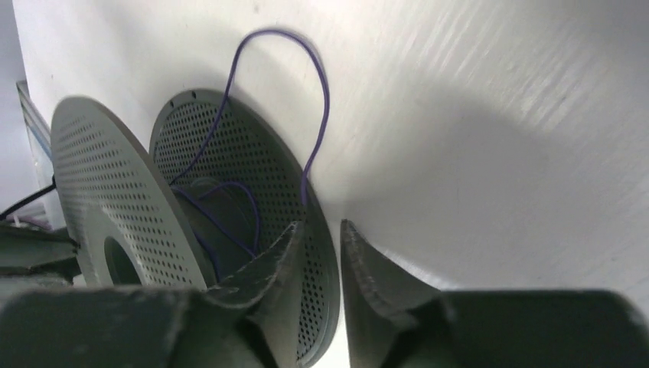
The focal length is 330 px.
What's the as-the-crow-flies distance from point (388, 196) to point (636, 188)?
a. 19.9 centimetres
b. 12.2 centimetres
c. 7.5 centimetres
c
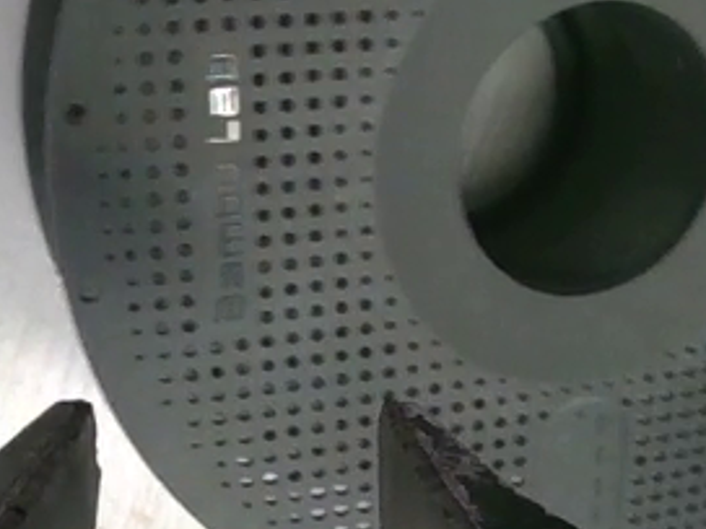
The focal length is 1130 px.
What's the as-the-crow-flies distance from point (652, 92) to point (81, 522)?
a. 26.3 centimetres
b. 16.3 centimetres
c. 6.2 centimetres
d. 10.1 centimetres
b
